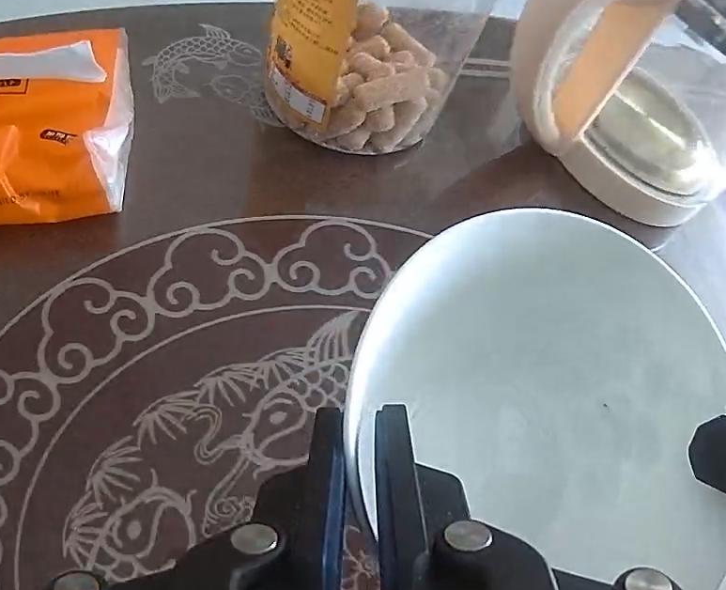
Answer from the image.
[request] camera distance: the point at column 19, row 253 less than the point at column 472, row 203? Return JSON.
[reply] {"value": true}
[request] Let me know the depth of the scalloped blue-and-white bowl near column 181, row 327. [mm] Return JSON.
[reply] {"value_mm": null}
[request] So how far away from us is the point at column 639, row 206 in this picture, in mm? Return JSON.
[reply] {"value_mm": 338}
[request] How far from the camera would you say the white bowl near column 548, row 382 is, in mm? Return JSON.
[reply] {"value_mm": 163}
